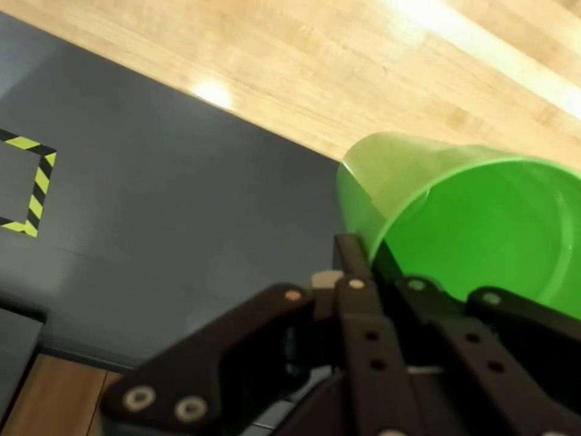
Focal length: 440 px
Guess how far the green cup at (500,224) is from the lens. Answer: The camera is 21 cm from the green cup at (500,224).
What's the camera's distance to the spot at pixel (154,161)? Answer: 164 cm.
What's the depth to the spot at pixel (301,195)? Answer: I'd say 176 cm.
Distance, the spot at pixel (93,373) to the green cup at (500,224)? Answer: 254 cm or so.
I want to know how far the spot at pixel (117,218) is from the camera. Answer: Looks like 179 cm.
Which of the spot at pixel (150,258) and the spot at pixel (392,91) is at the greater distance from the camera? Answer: The spot at pixel (150,258) is the more distant one.
